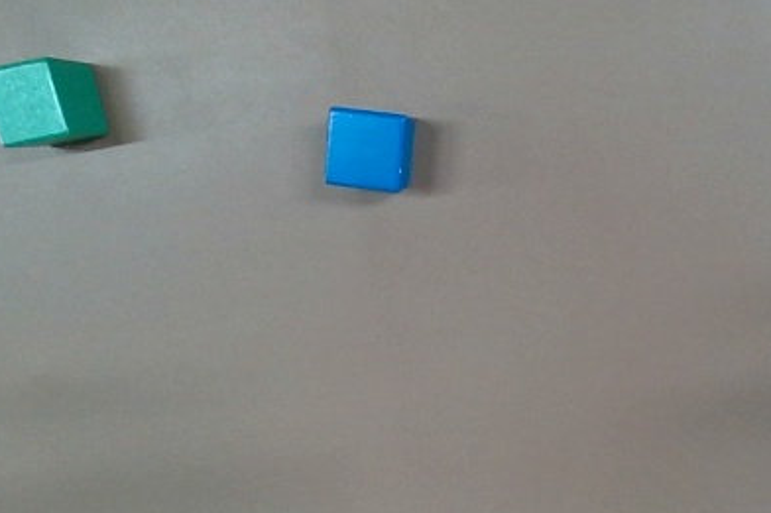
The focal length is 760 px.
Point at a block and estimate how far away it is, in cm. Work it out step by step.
Position in the image: (42, 99)
Endpoints: (36, 60), (52, 143)
Size in pixels = √((52 - 36)² + (143 - 60)²) = 85 px
True size ≈ 5.2 cm
Depth = focal length · true size / size in pixels = 760 · 5.2 / 85 = 46.5 cm
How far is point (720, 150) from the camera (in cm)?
52.5
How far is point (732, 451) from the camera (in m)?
0.579
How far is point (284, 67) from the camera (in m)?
0.524
